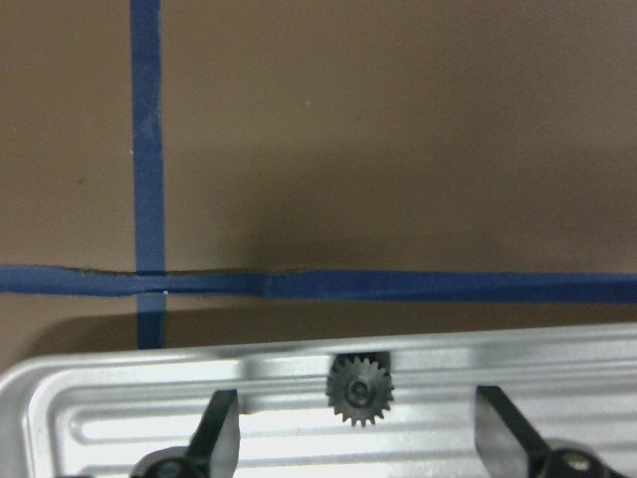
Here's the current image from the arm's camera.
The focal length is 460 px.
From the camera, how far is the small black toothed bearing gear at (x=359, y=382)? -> Approx. 14.8 cm
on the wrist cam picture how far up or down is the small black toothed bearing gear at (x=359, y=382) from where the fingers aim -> Up by 1.3 cm
